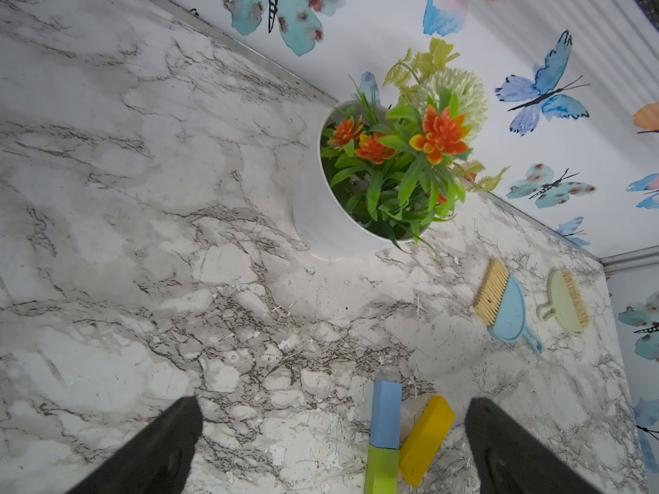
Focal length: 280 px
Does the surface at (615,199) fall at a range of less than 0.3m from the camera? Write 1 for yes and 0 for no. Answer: 0
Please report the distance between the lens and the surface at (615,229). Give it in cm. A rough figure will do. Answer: It's roughly 61cm from the lens.
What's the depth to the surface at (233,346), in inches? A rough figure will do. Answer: I'd estimate 10in.
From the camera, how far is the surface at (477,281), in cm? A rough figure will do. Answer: It's 44cm away.
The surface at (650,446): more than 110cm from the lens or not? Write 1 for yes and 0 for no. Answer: 0
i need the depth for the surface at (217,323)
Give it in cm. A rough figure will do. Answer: 26cm from the camera.
